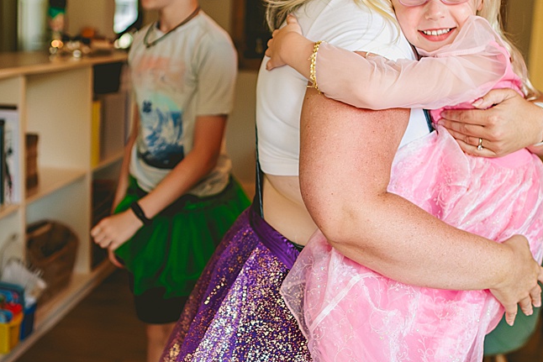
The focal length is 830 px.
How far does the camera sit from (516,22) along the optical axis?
5.63 meters

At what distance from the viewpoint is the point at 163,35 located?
2.21 metres

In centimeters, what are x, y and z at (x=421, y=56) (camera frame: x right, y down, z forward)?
(19, -16, 109)

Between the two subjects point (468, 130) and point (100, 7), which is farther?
point (100, 7)

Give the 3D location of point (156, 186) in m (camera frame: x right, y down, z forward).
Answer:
(-0.30, 0.01, 2.14)

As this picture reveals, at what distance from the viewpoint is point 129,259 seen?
2.15 m

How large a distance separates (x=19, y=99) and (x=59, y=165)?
0.82 m

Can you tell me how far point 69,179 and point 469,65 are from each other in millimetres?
2721

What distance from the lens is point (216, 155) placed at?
209 centimetres

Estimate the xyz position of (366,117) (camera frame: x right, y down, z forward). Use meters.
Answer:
(0.11, -0.07, 0.99)

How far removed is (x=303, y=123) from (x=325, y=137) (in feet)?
0.15

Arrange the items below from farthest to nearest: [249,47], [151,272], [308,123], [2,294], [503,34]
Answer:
1. [249,47]
2. [2,294]
3. [151,272]
4. [503,34]
5. [308,123]

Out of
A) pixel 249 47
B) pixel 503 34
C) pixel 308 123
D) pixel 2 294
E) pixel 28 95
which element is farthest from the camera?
pixel 249 47

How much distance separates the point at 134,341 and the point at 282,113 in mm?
2332

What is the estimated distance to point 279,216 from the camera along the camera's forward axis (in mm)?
1210

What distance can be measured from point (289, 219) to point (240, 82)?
4.68 metres

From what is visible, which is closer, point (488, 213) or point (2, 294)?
point (488, 213)

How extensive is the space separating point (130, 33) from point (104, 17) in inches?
72.5

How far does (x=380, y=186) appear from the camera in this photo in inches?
39.4

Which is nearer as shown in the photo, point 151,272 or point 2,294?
point 151,272

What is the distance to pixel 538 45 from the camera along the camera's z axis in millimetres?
7365

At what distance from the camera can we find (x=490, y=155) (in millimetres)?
1099

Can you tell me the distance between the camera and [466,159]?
3.66 feet
